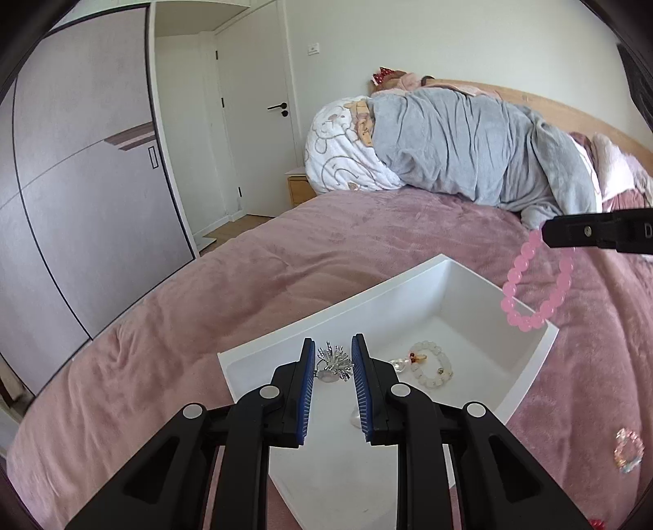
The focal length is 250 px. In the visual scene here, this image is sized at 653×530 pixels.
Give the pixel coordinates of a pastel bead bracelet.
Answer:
(629, 449)

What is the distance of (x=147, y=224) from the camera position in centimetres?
118.3

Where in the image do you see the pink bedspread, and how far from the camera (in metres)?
[286, 261], 0.470 metres

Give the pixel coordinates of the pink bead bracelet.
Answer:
(538, 285)

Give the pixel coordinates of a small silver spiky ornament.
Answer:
(335, 362)

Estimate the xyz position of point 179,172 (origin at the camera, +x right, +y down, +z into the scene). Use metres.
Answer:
(-1.271, -0.928, 1.715)

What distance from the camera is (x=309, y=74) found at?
4.192 feet

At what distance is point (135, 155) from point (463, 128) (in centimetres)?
160.2

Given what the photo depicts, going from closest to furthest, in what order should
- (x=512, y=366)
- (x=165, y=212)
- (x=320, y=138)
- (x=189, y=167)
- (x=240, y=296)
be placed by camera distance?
(x=512, y=366)
(x=240, y=296)
(x=320, y=138)
(x=165, y=212)
(x=189, y=167)

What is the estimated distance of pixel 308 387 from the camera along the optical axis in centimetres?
8.2

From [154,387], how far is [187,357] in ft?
0.22

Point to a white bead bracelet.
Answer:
(432, 364)

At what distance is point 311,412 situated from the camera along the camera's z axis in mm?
245

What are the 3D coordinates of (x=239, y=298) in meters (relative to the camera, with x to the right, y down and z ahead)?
(-0.143, 0.027, 0.382)

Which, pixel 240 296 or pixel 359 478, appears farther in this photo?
pixel 240 296

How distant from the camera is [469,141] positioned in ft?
2.08

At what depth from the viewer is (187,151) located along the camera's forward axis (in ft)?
5.62

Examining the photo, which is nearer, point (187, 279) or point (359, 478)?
point (359, 478)

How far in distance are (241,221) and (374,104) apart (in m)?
1.93

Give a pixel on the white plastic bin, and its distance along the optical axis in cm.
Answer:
[531,367], 15.5 cm

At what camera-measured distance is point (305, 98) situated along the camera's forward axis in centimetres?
141.6

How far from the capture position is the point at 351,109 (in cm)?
76.1

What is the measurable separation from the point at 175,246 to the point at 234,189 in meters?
1.14
